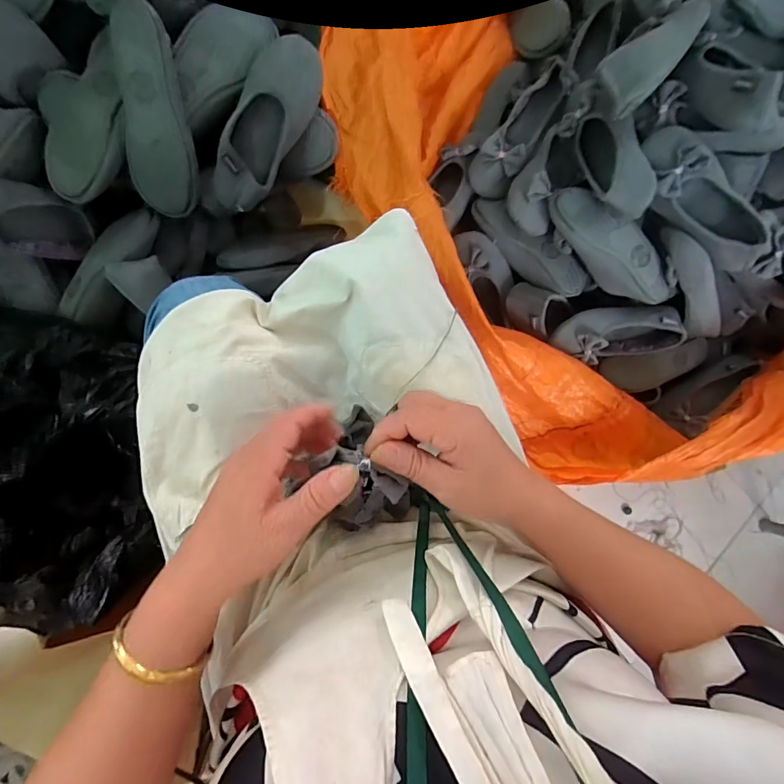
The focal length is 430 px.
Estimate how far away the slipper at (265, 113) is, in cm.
60.6
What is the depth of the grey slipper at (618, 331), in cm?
74.8
